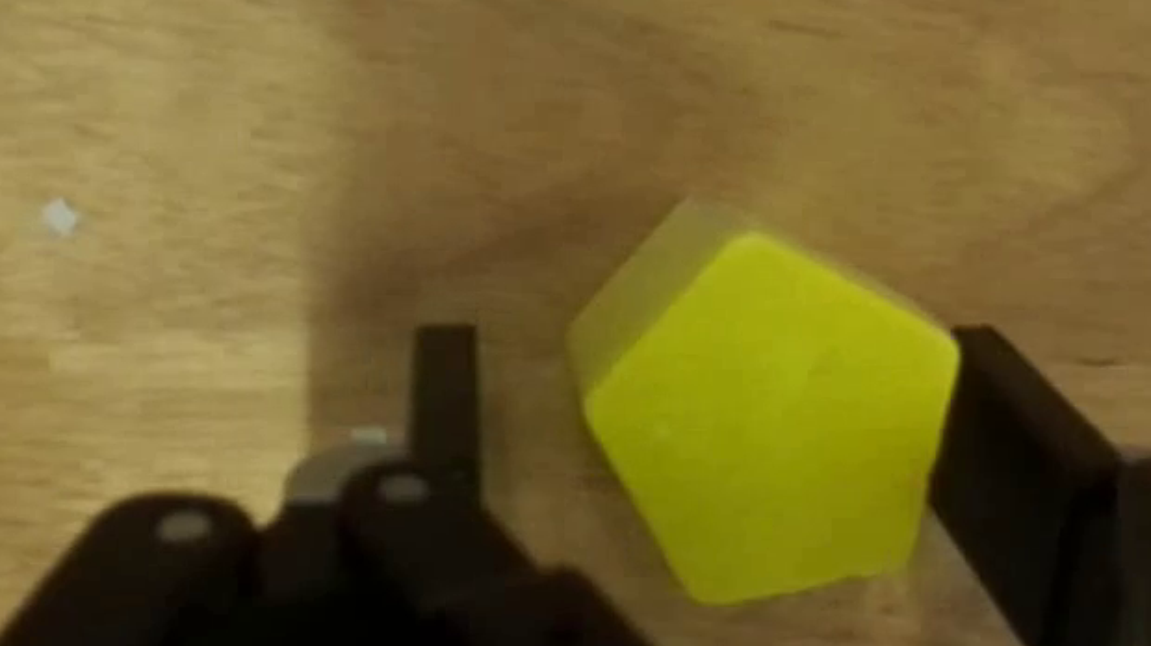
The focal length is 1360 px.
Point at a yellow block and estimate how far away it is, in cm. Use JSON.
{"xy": [773, 427], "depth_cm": 14.9}
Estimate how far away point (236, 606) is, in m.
0.11
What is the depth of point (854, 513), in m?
0.15
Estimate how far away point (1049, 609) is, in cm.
13.7
